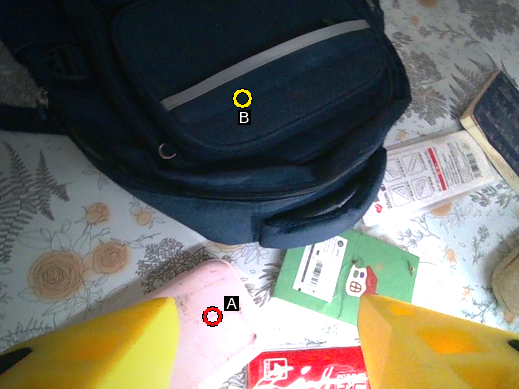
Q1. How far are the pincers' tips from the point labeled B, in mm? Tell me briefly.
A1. The straight-line distance between the gripper tips and the point labeled B is 191 mm.

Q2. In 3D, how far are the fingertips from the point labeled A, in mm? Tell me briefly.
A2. The distance from the fingertips to the point labeled A is 177 mm.

